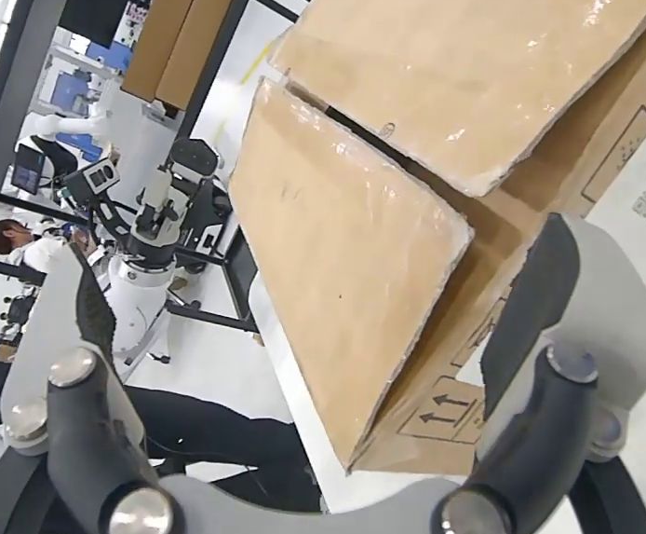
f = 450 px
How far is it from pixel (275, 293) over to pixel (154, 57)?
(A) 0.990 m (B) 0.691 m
B

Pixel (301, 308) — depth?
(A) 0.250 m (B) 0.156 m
A

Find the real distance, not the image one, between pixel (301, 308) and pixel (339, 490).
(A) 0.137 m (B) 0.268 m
B

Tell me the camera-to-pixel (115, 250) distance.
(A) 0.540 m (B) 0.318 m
A

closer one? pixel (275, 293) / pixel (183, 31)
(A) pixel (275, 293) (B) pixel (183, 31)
A

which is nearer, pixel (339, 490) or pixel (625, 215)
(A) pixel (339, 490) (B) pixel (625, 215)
B

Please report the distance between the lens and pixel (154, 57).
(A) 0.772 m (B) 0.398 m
A

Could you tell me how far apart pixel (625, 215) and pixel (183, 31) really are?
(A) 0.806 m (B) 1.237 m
A

